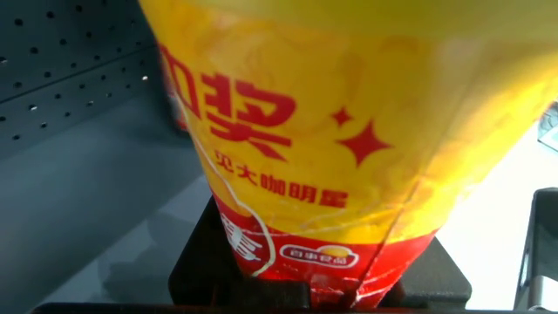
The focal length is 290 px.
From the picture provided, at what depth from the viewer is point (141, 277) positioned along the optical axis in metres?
0.243

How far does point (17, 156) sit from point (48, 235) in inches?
4.05

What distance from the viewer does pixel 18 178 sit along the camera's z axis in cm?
27.5

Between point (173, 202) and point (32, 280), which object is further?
point (173, 202)

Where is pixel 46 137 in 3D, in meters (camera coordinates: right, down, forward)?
(-0.251, -0.027, 0.309)

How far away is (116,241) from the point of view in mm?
257

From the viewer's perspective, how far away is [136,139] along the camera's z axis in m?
0.336

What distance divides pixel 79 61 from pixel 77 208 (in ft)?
0.491

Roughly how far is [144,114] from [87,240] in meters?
0.169

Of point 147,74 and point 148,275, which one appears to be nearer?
point 148,275

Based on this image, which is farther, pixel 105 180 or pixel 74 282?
pixel 105 180

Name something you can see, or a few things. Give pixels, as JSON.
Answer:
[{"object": "wrap", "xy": [350, 131]}]

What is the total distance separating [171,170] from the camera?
12.59 inches

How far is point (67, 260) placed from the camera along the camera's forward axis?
0.239 meters

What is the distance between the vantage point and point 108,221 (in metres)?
0.268

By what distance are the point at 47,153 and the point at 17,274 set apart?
5.01 inches

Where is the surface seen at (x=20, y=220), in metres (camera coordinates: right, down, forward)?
(-0.227, 0.050, 0.251)

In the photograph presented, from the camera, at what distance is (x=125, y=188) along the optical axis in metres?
0.293
